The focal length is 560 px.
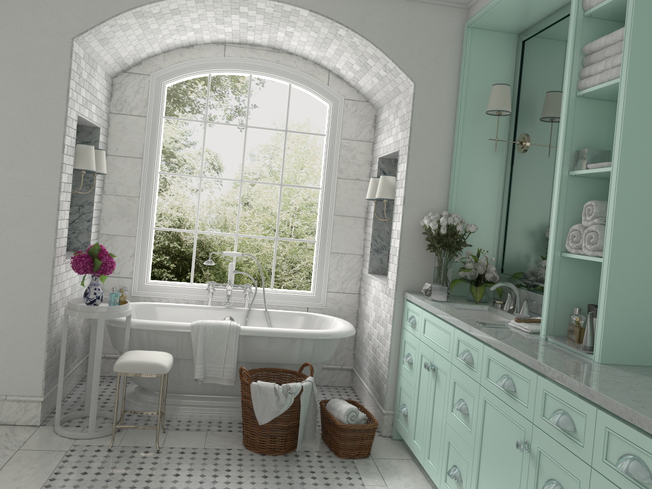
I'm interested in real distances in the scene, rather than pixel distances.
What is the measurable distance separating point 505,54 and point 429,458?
3.01 m

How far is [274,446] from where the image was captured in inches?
152

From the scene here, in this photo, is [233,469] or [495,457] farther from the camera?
[233,469]

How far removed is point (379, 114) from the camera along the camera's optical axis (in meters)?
5.42

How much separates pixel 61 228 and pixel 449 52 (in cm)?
319

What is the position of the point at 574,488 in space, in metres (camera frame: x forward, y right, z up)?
(2.10, 0.92, -0.99)

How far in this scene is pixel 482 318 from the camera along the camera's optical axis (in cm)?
399

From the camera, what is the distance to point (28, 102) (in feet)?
12.9

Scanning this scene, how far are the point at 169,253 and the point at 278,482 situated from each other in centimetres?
729

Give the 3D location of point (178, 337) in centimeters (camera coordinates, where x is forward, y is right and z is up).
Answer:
(428, -112, -88)

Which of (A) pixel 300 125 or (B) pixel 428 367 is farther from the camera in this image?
(A) pixel 300 125

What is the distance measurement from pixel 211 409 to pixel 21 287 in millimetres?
1663

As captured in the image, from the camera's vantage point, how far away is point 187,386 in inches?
174

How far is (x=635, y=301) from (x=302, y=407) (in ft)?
7.39

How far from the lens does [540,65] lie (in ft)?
13.3

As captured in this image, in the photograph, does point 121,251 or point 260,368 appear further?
point 121,251

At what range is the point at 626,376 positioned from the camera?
7.40 feet

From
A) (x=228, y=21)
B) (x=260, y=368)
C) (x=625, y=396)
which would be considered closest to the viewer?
(x=625, y=396)

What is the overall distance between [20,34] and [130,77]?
1312 mm

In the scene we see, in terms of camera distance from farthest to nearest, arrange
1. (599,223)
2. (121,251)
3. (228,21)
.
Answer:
(121,251) → (228,21) → (599,223)

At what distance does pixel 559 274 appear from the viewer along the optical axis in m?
2.89

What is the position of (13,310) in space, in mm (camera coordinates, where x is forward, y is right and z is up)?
(3953, -2188, -628)

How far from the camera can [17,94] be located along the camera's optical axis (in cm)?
392
